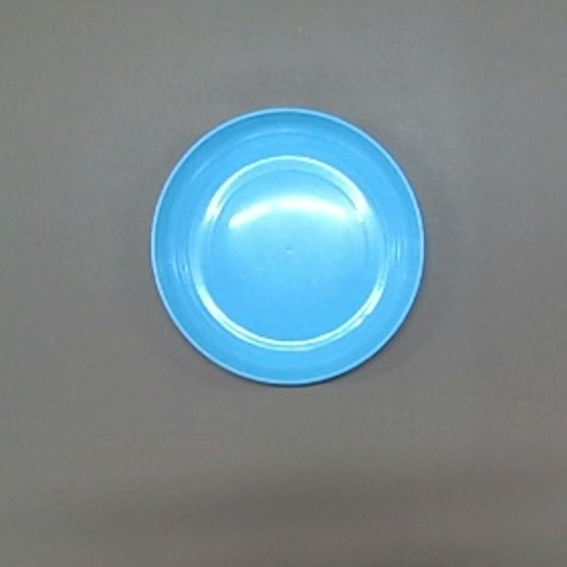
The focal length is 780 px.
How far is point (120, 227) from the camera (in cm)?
58.7
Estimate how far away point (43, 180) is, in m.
0.58
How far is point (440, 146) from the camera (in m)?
0.58
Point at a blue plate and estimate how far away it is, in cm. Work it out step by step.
Location: (287, 253)
Endpoints: (287, 109), (287, 384)
Span in the image = 384 − 109 = 275 px
True span ≈ 19.8 cm
Depth = focal length × true span ÷ span in the image = 780 × 19.8 ÷ 275 = 56.2 cm
